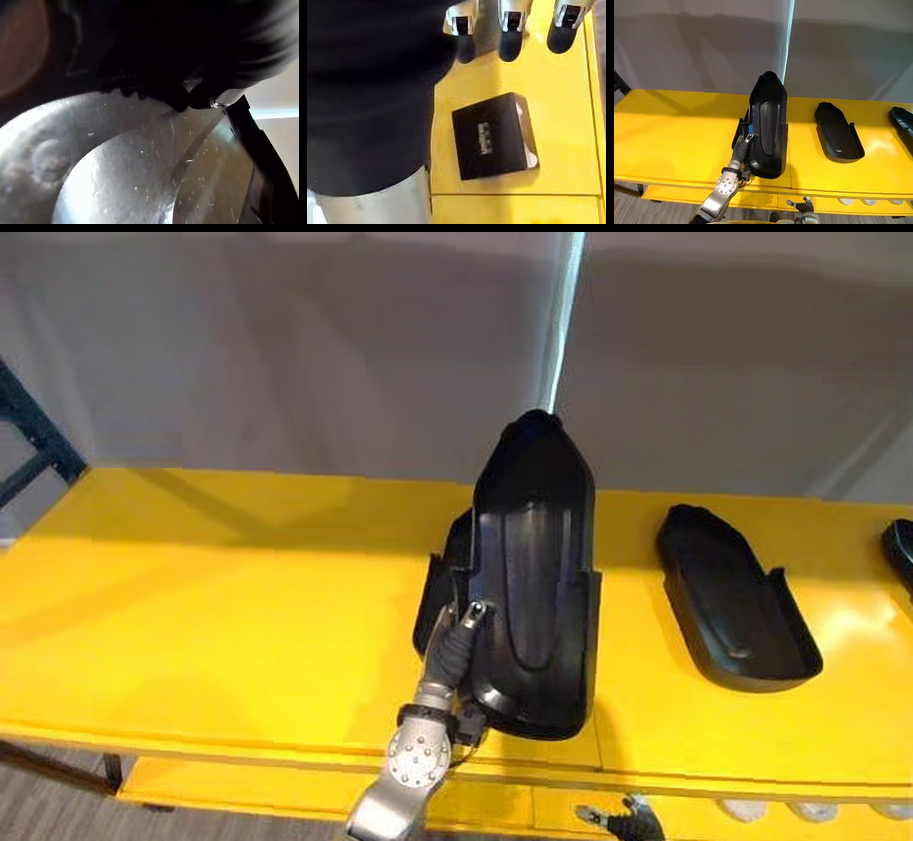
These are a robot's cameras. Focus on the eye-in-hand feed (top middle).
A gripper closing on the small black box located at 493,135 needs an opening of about four inches.
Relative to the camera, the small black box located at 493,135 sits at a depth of sixteen inches.
